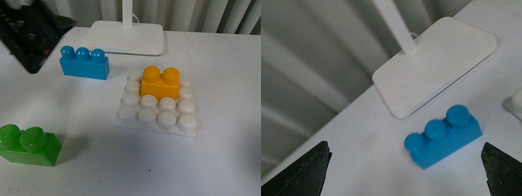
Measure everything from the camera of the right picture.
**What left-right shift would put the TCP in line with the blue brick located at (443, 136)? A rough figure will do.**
right: 0.06m

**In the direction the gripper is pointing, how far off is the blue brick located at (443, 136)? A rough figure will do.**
approx. 0.11m

